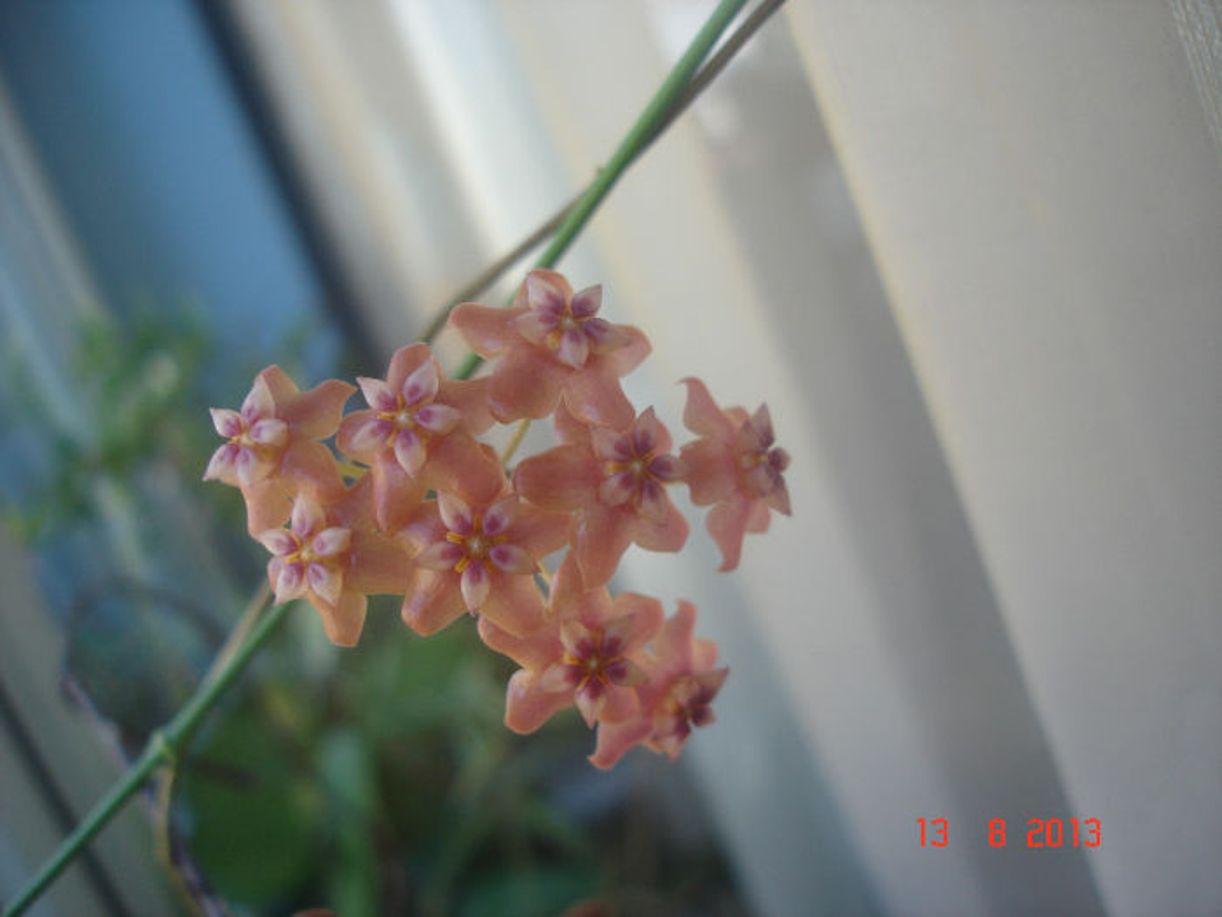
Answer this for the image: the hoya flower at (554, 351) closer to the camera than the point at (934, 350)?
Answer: yes
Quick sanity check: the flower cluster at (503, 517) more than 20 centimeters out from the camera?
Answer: no
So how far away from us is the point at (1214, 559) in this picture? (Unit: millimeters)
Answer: The camera is 122 millimeters from the point at (1214, 559).
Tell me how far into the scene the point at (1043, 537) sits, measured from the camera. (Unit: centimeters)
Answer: It's roughly 13.4 centimeters from the lens.
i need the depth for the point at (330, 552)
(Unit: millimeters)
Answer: Maybe 106 millimeters.
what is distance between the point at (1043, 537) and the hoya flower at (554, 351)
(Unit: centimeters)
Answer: That's roughly 6.1 centimeters.
